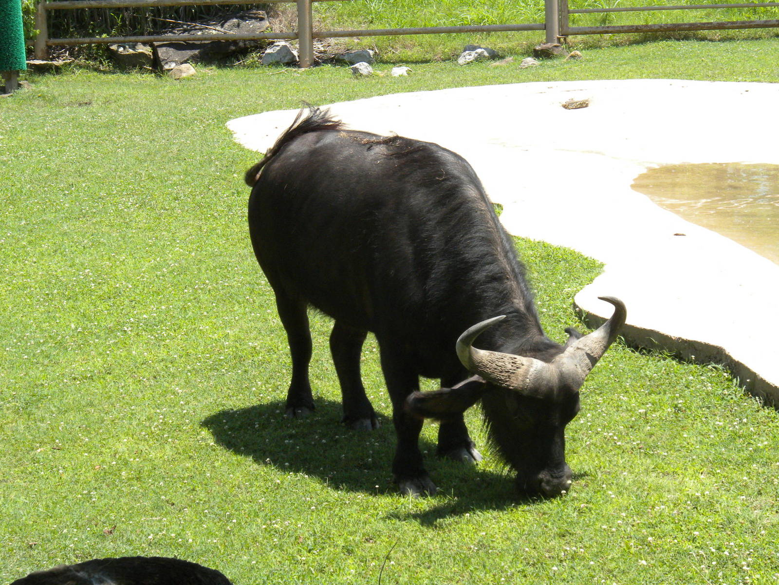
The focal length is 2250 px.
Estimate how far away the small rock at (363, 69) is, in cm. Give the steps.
Edge pixels: (350, 67), (373, 69)
True size ≈ 23.1 cm
Size in the image = √((373 - 350)² + (69 - 67)²) = 23 px
Depth = focal length · true size / size in the image = 2250 · 23.1 / 23 = 2259.8 cm
